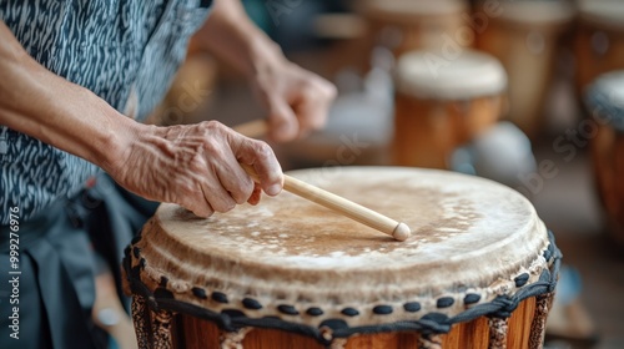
Q1. Roughly how long would you say the drum rim at (336, 324) is?
A1. Roughly 32.0 cm.

Q2. Give the depth of the drum rim at (336, 324) relative to the camera.
A2. I'd estimate 97.2 cm.

